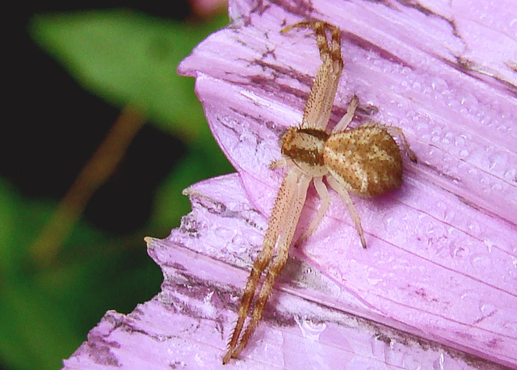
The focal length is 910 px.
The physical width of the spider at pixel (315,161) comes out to 0.6 cm.
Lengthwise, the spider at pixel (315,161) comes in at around 2.0 cm.
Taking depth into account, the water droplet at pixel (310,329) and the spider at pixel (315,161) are 1.1 cm apart.
